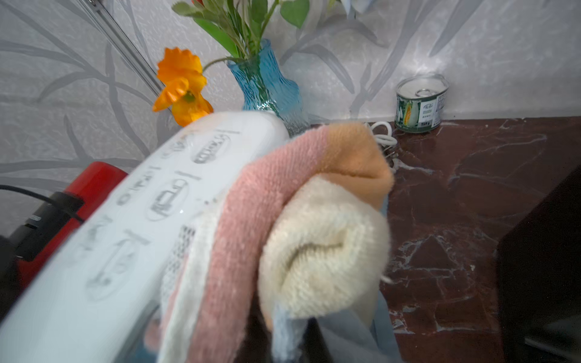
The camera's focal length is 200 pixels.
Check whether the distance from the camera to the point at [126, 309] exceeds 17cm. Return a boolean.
false
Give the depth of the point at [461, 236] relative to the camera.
Around 25.3cm.
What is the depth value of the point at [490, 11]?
The camera is 27.8cm from the point at [490, 11].
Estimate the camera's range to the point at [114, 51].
The point at [114, 51] sits about 57.3cm away.
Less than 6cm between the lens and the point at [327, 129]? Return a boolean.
false
